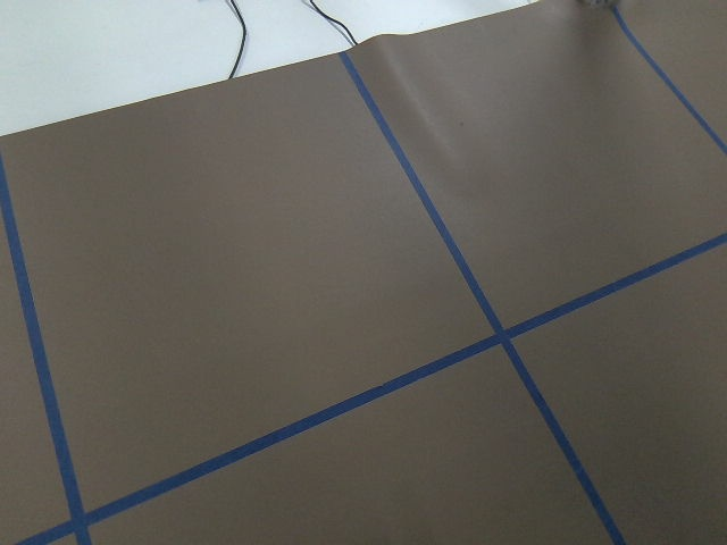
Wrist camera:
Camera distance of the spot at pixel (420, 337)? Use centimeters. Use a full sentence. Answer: The range from the camera to the spot at pixel (420, 337) is 51.2 centimeters.
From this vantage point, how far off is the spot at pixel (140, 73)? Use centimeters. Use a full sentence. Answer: In this image, the depth of the spot at pixel (140, 73) is roughly 73.5 centimeters.
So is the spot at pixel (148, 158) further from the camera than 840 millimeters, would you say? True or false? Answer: false
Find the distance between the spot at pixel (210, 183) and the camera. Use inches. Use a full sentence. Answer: From where the picture was taken, the spot at pixel (210, 183) is about 21.9 inches away.
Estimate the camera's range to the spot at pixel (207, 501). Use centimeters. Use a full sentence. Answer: The spot at pixel (207, 501) has a depth from the camera of 43.2 centimeters.
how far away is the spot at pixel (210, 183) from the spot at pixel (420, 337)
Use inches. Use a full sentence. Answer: Taking depth into account, the spot at pixel (420, 337) and the spot at pixel (210, 183) are 10.7 inches apart.
